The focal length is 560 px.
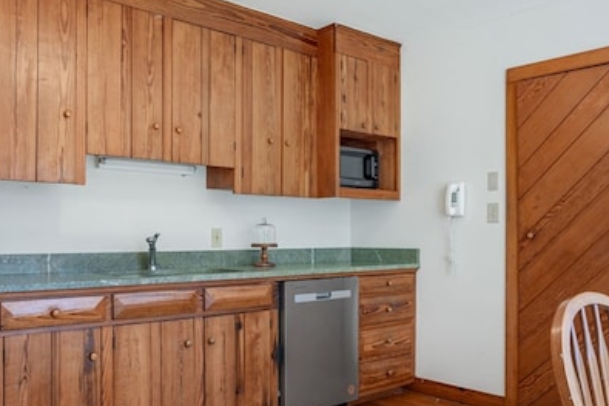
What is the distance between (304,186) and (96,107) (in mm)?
1453

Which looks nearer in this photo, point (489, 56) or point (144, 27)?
point (144, 27)

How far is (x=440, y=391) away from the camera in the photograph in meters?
3.77

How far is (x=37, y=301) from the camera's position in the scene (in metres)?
2.27

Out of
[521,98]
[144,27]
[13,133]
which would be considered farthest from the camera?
[521,98]

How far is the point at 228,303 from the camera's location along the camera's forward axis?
2.88 meters

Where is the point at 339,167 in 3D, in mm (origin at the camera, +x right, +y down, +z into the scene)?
(232, -233, 3789)

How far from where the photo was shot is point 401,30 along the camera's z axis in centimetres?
389

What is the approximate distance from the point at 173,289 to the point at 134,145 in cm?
79

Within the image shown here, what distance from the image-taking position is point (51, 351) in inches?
90.4

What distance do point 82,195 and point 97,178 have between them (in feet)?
0.43

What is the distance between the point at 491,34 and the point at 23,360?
3224mm

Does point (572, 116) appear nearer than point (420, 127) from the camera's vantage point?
Yes

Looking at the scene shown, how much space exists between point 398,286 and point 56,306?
7.47 ft

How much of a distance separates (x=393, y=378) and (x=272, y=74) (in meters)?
2.16

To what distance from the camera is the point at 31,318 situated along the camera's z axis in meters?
2.24

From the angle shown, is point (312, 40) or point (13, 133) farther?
point (312, 40)

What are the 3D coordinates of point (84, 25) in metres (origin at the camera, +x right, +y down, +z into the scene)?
(-1.08, -0.86, 2.74)

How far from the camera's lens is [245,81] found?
3.41 meters

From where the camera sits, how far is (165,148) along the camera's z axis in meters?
3.03

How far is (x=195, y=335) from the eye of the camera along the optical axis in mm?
2756

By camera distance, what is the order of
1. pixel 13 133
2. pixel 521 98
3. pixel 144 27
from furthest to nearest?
1. pixel 521 98
2. pixel 144 27
3. pixel 13 133

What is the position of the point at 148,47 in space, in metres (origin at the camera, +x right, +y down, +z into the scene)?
(-0.82, -0.82, 2.97)
